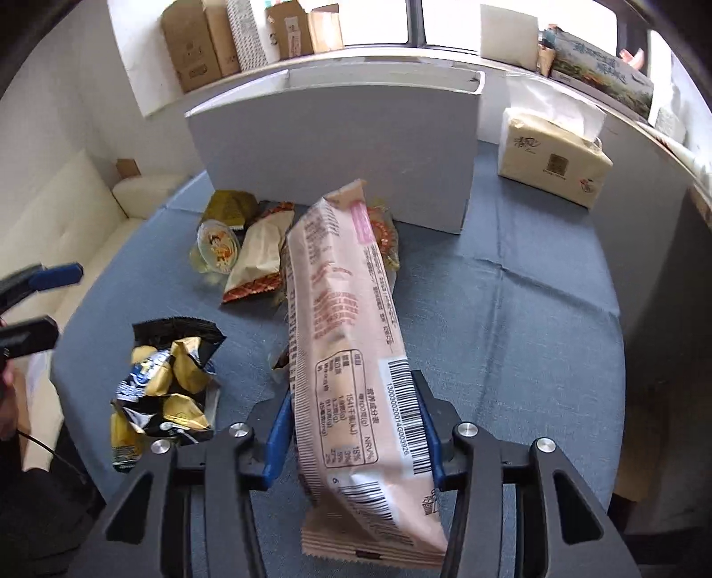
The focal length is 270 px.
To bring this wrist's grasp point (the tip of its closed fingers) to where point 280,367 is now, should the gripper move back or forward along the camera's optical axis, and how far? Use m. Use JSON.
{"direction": "forward", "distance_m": 0.032}

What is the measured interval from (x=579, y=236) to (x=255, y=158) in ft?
1.102

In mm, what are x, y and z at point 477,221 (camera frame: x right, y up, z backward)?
(115, 79, -221)

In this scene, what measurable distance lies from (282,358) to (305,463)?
8.7 centimetres

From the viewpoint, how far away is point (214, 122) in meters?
0.198

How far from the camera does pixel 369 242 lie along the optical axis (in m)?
0.127

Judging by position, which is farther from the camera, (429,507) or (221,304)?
(221,304)

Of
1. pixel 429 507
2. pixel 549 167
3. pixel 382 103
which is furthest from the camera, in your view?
pixel 549 167

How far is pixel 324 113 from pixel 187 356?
7.54 inches

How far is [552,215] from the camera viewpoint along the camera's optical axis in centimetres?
22.1

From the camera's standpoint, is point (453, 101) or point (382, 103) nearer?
point (453, 101)

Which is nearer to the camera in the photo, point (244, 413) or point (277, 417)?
point (277, 417)

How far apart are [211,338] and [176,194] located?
0.322 m

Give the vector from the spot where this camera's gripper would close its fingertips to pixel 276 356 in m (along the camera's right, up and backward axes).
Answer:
(-0.049, 0.005, -0.040)

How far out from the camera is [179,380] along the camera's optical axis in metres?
0.138

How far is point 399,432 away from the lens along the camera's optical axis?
77 millimetres

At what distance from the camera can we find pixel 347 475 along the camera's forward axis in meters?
0.070

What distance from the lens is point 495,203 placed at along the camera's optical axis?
0.235 meters

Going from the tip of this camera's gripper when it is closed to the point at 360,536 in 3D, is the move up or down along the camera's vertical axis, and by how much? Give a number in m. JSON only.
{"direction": "down", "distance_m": 0.037}

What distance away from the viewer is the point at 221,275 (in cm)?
21.6

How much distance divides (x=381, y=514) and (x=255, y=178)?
0.950 feet

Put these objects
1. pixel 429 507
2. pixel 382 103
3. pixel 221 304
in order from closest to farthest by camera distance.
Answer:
pixel 429 507
pixel 382 103
pixel 221 304

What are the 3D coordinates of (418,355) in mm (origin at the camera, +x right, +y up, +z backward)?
(41, -29, -159)

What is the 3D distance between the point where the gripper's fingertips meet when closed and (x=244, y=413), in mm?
75

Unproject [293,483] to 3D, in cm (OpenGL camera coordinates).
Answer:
(-3.2, -9.6, -12.5)

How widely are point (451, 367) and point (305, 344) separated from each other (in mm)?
94

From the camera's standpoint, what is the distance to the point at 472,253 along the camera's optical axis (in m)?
0.200
